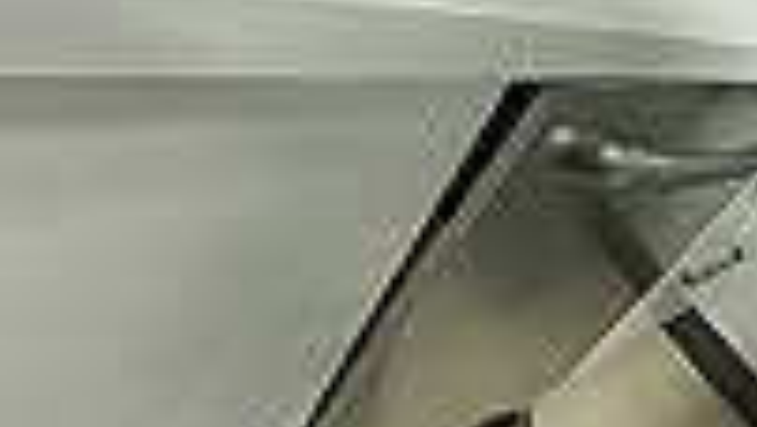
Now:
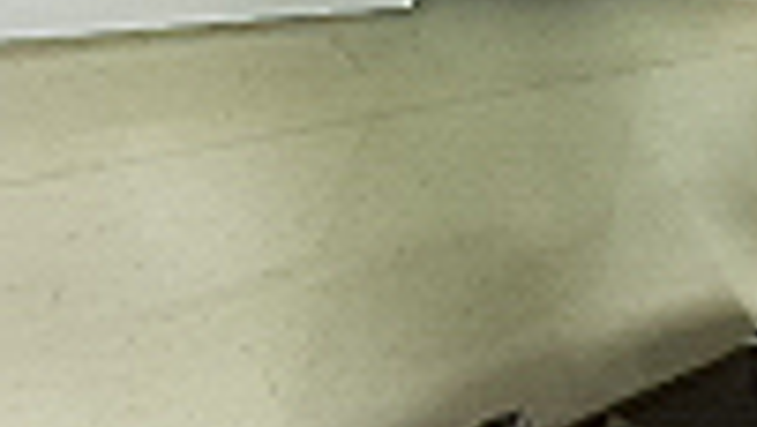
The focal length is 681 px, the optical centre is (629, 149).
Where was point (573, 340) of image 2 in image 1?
out of view
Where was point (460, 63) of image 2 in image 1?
out of view
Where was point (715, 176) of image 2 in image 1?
out of view
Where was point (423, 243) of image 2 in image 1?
out of view
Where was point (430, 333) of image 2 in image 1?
out of view
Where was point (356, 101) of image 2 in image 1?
out of view
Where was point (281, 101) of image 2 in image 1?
out of view
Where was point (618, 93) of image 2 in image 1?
out of view
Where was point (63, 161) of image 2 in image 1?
out of view
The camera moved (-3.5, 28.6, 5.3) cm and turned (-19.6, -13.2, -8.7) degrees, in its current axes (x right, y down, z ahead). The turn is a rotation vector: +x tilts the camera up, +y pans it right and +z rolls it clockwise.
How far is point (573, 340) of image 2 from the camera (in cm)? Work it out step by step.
In image 1: out of view, so can't triangulate
Estimated depth ≈ 87.5 cm
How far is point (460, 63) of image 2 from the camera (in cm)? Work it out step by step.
In image 1: out of view, so can't triangulate
Estimated depth ≈ 98.7 cm
